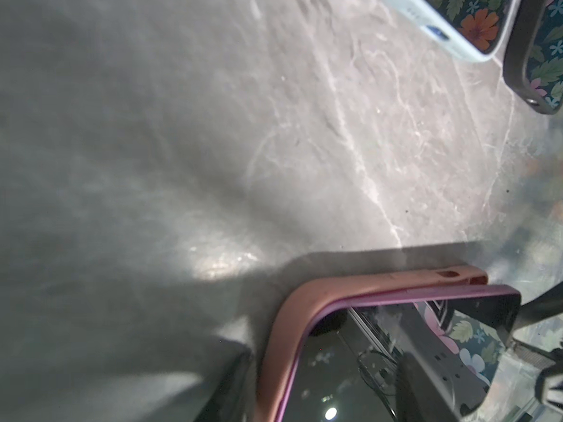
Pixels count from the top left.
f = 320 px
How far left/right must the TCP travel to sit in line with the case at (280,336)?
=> left: 13 millimetres
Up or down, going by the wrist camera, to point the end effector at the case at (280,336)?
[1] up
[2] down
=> 1
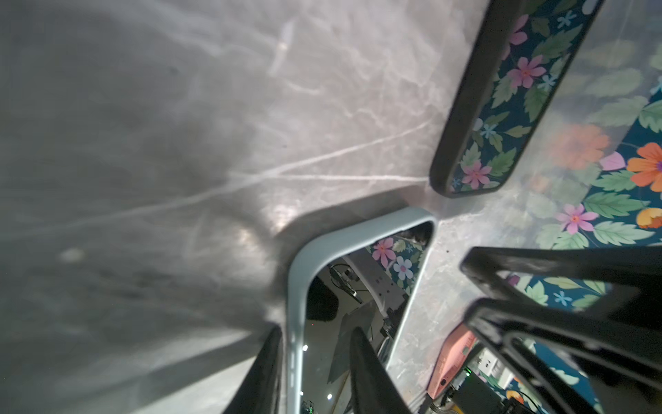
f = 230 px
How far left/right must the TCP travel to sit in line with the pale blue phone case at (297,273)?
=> left: 6 millimetres
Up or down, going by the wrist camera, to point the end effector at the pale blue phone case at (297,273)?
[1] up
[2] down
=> 1
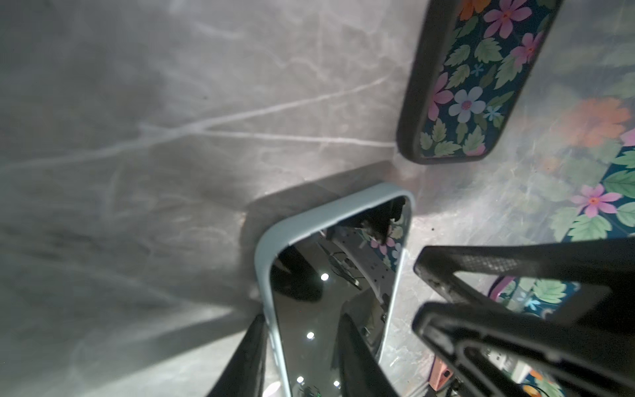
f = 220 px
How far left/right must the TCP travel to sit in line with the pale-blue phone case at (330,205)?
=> right: 11 millimetres
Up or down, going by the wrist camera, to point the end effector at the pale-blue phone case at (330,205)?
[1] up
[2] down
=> 1
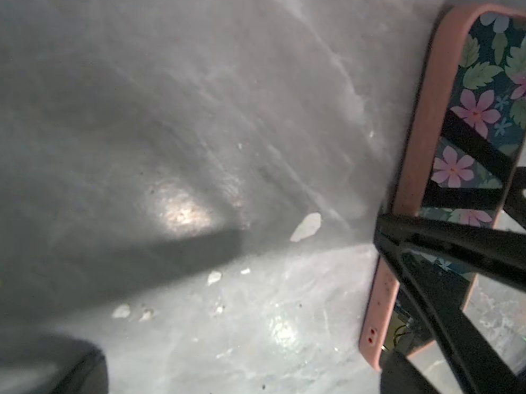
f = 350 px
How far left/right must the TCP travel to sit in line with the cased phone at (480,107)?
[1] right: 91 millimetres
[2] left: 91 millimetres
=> 1
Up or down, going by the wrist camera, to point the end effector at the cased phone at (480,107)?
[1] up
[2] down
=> 1
